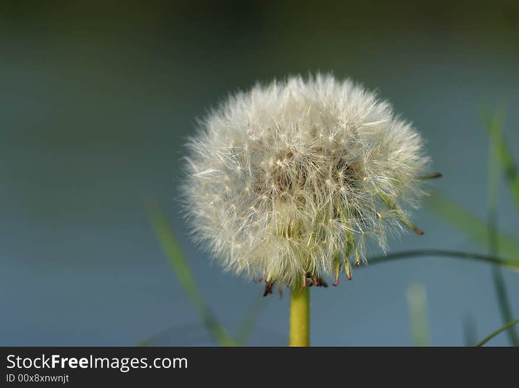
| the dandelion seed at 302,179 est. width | 1.8 in |
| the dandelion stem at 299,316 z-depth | 6.1 in |
